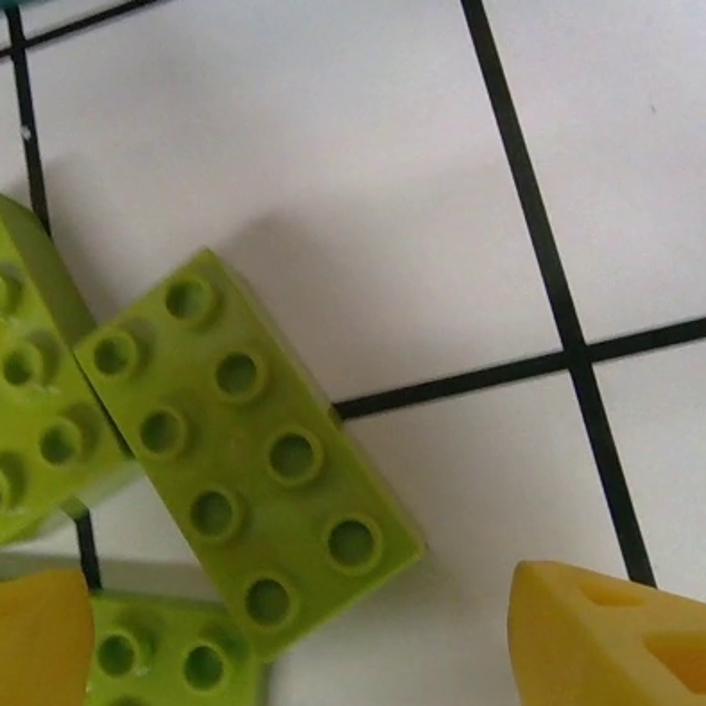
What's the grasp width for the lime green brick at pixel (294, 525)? 0.032 metres
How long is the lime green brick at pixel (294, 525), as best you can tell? 0.061 metres
